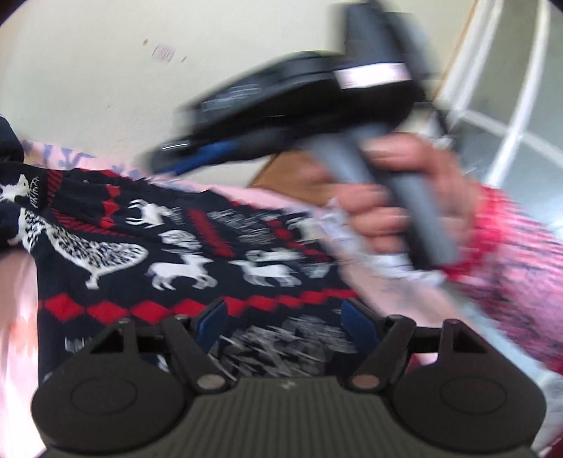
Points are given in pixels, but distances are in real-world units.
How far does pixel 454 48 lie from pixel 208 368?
1.07m

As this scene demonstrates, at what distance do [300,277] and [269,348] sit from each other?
11.9cm

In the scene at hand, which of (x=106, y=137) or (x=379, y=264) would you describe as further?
(x=379, y=264)

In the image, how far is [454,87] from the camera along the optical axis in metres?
0.64

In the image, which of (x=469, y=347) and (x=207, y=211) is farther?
(x=207, y=211)

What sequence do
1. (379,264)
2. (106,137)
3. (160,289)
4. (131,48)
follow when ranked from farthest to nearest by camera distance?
(379,264) → (106,137) → (131,48) → (160,289)

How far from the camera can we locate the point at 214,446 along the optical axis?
3.7cm

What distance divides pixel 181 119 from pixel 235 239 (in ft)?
0.83

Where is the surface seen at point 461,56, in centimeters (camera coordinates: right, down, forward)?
(60.2, -64.6, 58.5)

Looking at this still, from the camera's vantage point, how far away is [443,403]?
0.04 meters

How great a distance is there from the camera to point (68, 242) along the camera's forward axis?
0.536 ft

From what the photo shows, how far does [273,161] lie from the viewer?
531mm

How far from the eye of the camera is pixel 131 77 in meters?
0.30

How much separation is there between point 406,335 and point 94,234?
259 millimetres

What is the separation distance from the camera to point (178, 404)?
0.05m

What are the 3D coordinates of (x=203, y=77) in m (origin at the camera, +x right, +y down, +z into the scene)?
(-0.146, -0.281, 0.366)

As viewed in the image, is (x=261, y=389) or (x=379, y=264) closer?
(x=261, y=389)

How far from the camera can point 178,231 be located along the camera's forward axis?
28.0 centimetres

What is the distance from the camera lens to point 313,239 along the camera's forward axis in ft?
1.37

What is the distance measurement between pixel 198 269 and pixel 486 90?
99.0 centimetres

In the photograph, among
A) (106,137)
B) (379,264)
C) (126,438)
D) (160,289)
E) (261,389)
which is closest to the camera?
(126,438)

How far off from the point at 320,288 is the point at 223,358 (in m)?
0.16

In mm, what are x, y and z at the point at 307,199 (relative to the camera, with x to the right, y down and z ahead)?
(44, -101, 622)
